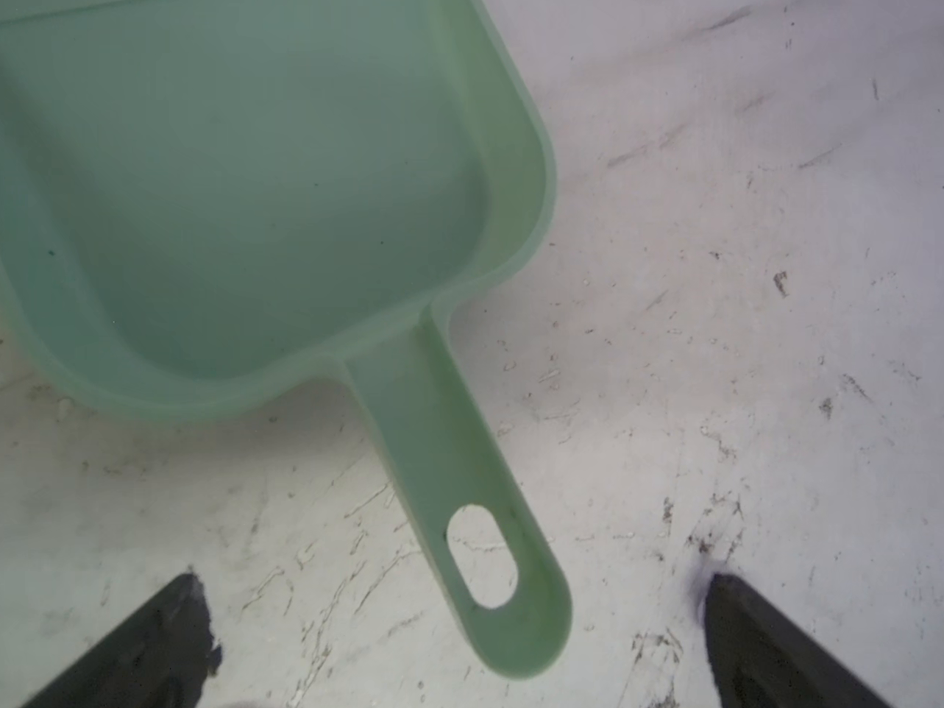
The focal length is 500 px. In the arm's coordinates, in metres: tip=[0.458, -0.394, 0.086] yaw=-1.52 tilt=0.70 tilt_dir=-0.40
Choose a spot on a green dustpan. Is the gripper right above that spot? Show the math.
Green dustpan: at (242, 179)
Where the gripper would land: (388, 534)
Gap right in the image ≈ -0.046 m
Gap up in the image ≈ 0.097 m
Image right, in the arm's axes = (cos(yaw), sin(yaw)) = (cos(-1.52), sin(-1.52)) = (0.051, -0.999)
Image up, in the arm's axes = (-sin(yaw), cos(yaw)) = (0.999, 0.051)
Move = gap right × image right + gap up × image up = -0.046 × (0.051, -0.999) + 0.097 × (0.999, 0.051) = (0.095, 0.051) m
Target = tip + move = (0.458, -0.394) + (0.095, 0.051) = (0.553, -0.343) m
Length of the move = √(0.095² + 0.051²) = 0.108 m
Lined up (within 0.02 m)? 0.108 ≥ 0.02, so no
